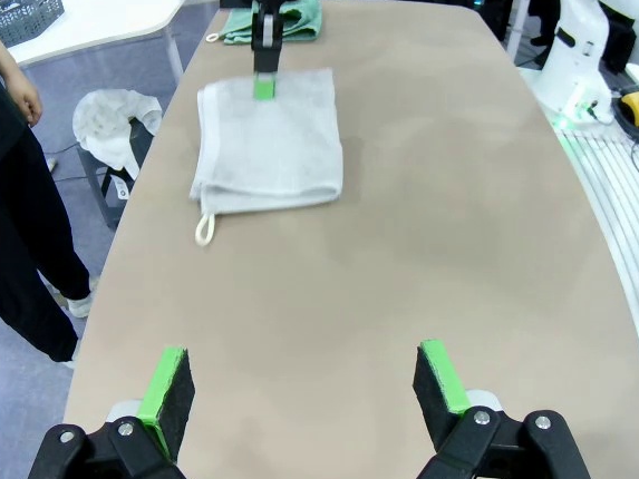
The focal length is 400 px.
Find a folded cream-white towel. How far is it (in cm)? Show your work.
Location: (271, 142)
Endpoints: (198, 164), (341, 145)
Size in pixels = √((341 - 198)² + (164 - 145)²) = 144 px
Real size ≈ 17.1 cm
Depth = focal length · real size / size in pixels = 400 · 17.1 / 144 = 47.5 cm
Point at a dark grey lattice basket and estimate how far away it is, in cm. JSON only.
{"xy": [25, 11], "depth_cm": 86.4}
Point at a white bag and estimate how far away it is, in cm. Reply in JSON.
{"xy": [108, 114], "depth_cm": 126.3}
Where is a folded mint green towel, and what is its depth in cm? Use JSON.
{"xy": [301, 16], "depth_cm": 67.6}
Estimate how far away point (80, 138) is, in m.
1.260
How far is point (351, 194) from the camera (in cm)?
45.8
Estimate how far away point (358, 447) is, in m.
0.303
